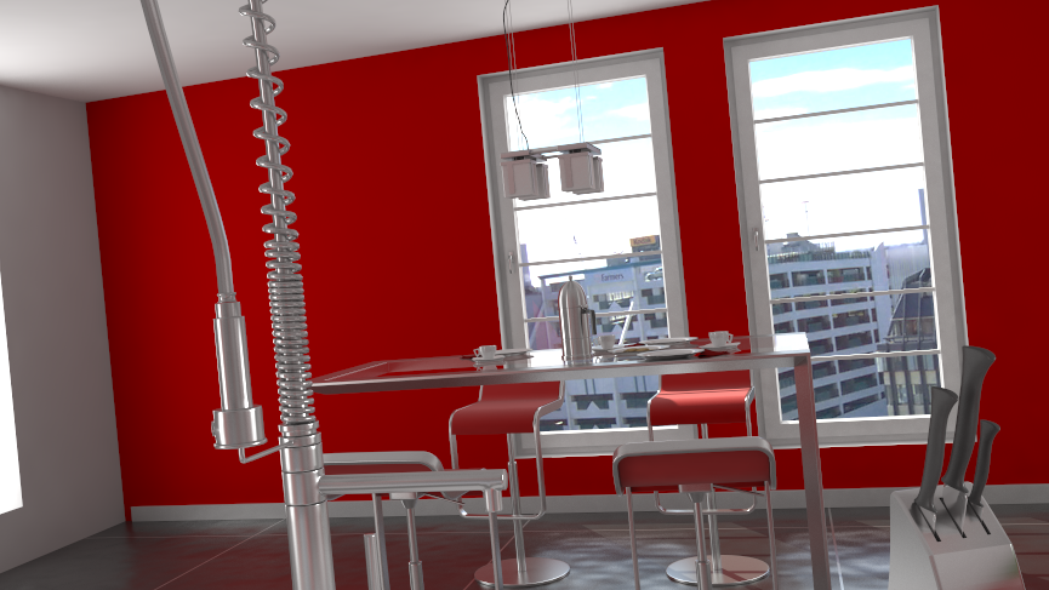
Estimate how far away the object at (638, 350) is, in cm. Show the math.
Endpoints: (608, 351), (668, 347)
Real span ≈ 20.6 cm
Apparent span = √((668 − 608)² + (351 − 347)²) = 60 px
Focal length ≈ 1080 px
Distance from the camera = focal length × real span / apparent span = 1080 × 20.6 / 60 = 370.8 cm
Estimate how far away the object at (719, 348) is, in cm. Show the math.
Endpoints: (699, 348), (740, 345)
Real span ≈ 13.5 cm
Apparent span = √((740 − 699)² + (348 − 345)²) = 41 px
Distance from the camera = focal length × real span / apparent span = 1080 × 13.5 / 41 = 355.6 cm
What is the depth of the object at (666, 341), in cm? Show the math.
Endpoints: (643, 341), (692, 340)
Real span ≈ 18.1 cm
Apparent span = √((692 − 643)² + (341 − 340)²) = 49 px
Distance from the camera = focal length × real span / apparent span = 1080 × 18.1 / 49 = 398.9 cm
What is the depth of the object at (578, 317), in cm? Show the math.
Endpoints: (573, 279), (580, 363)
Real span ≈ 29.6 cm
Apparent span = √((580 − 573)² + (363 − 279)²) = 84 px
Distance from the camera = focal length × real span / apparent span = 1080 × 29.6 / 84 = 380.6 cm
